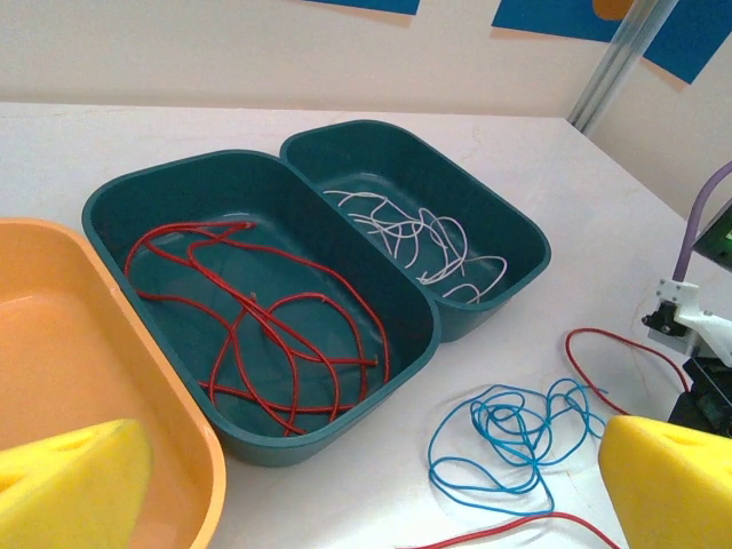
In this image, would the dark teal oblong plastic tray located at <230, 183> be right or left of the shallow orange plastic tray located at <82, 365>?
right
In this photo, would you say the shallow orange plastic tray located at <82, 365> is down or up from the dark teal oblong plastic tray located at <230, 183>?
down
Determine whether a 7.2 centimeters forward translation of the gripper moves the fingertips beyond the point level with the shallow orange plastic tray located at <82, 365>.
no
